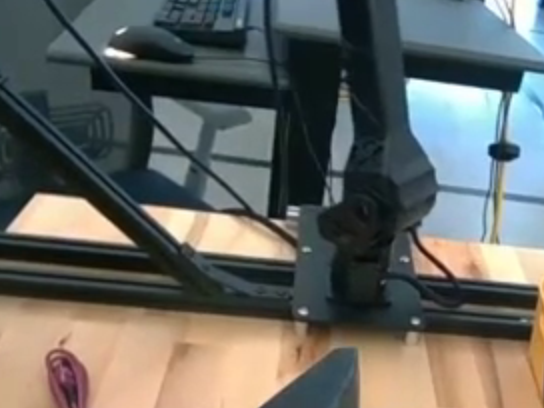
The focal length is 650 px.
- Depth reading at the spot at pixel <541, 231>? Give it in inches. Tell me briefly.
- Looks like 100.3 inches.
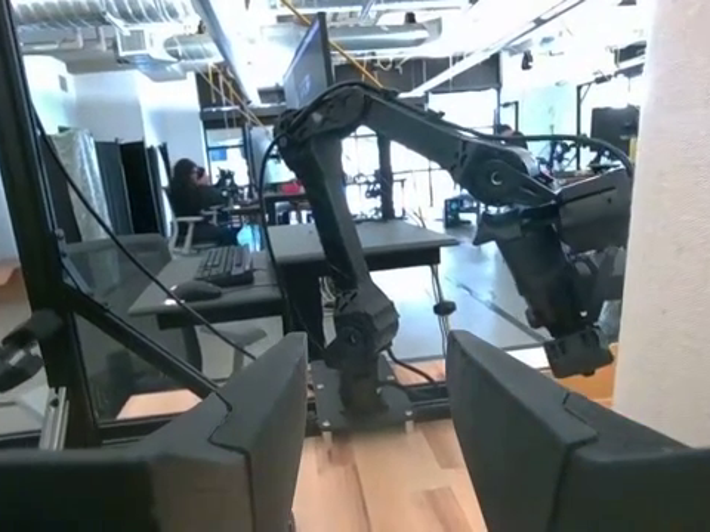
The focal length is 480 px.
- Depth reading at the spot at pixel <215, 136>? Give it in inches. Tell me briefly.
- Looks like 186.3 inches.
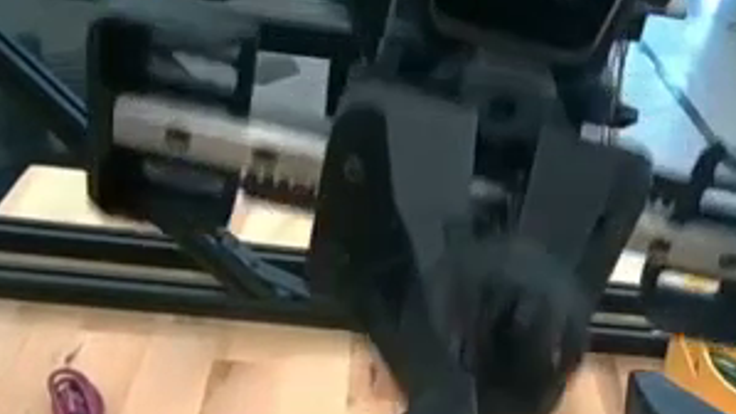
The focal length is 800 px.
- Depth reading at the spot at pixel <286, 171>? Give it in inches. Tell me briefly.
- Looks like 8.0 inches.
